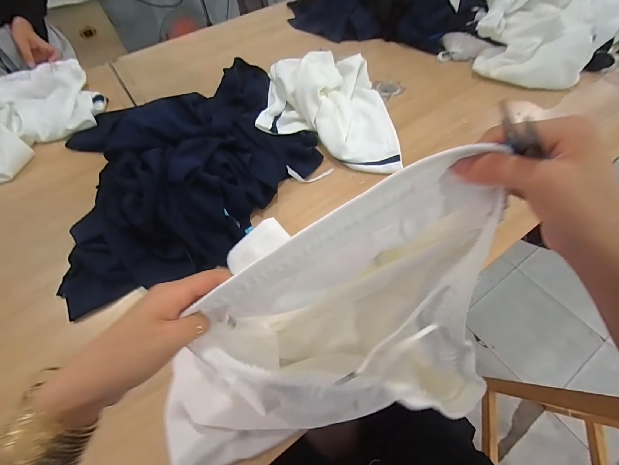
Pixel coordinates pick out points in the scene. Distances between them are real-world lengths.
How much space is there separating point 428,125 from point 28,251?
90.3cm

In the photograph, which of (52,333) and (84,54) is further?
(84,54)

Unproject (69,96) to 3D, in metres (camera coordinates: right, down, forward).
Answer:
(-0.638, -0.362, 0.736)

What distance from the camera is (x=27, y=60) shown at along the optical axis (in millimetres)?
815

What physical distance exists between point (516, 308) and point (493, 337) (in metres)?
0.193

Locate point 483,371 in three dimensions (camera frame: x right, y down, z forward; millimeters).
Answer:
(698, 559, 1112)

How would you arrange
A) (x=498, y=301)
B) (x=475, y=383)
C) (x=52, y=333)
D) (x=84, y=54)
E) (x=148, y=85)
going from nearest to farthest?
1. (x=475, y=383)
2. (x=52, y=333)
3. (x=148, y=85)
4. (x=498, y=301)
5. (x=84, y=54)

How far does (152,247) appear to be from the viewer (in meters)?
0.495

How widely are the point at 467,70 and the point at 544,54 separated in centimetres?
17.5

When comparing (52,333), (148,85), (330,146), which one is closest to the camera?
(52,333)

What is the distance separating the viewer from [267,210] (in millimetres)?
577

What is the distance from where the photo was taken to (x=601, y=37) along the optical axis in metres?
0.698

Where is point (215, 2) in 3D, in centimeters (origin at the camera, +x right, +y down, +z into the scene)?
(-73.5, -180.1, 217.3)

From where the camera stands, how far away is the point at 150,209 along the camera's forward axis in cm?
48.6

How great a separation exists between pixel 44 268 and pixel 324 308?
54.3cm

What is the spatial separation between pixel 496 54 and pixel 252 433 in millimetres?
1023

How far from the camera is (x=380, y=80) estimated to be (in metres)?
0.808

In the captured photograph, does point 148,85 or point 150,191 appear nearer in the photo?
point 150,191

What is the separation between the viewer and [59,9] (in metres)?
1.374

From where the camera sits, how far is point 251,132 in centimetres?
62.3

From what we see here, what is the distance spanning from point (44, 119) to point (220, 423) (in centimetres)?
83.8

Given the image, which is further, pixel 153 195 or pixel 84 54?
pixel 84 54

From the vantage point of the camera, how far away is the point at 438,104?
72.1cm
